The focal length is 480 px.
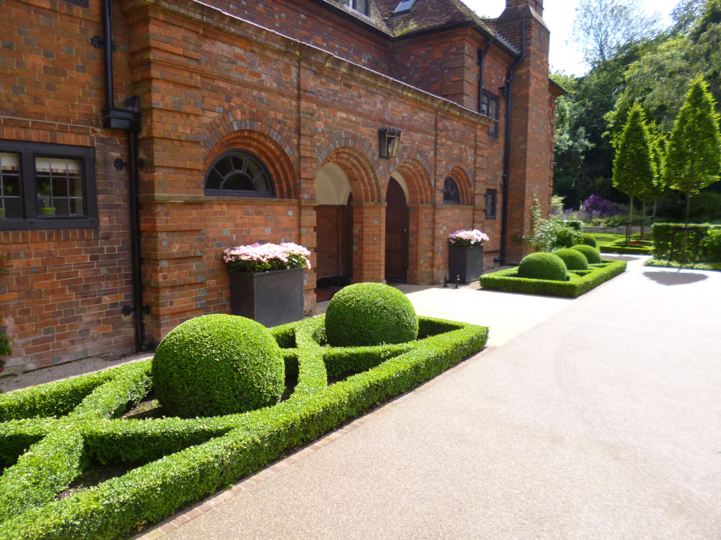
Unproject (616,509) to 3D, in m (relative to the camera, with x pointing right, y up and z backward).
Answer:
(1.91, -1.79, -3.57)

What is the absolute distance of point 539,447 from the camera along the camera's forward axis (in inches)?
177

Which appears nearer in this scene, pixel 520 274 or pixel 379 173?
pixel 379 173

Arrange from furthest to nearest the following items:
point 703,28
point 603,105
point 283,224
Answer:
point 603,105 → point 703,28 → point 283,224

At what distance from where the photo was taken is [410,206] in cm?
1412

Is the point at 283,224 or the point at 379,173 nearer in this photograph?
the point at 283,224

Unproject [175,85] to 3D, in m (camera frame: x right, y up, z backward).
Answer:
(-2.71, 2.70, -7.03)

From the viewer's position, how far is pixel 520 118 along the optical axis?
1962 cm

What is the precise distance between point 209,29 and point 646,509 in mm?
8073

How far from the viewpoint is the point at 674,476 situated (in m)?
4.07

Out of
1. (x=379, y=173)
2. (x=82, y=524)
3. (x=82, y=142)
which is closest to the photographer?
(x=82, y=524)

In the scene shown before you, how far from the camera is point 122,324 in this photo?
7199mm

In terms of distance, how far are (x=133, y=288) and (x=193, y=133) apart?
253cm

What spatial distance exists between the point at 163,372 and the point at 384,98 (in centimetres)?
899

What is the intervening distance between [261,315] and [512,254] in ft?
48.9

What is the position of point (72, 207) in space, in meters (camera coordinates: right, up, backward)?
(-3.94, 0.86, -6.57)

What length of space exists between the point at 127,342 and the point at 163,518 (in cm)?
452

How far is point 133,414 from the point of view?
496 centimetres

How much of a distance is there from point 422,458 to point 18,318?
5.33 meters

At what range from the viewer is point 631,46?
42438 mm

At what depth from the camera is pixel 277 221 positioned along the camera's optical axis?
8.99m

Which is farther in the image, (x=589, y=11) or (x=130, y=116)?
(x=589, y=11)

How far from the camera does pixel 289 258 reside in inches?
334
